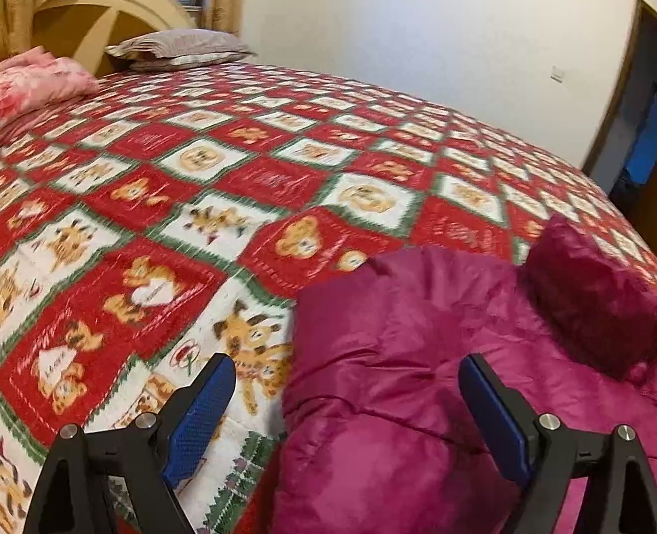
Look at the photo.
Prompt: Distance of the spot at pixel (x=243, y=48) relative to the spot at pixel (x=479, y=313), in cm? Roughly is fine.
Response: 153cm.

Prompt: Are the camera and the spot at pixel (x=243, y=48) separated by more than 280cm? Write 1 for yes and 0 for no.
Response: 0

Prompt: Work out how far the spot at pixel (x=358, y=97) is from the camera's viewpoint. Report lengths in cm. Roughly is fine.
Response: 70cm.

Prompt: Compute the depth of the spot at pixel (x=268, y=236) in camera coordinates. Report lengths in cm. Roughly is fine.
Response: 21cm.

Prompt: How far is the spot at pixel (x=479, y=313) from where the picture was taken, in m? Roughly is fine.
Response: 0.15m.

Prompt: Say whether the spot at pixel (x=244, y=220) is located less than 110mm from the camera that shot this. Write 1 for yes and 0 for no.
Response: 0

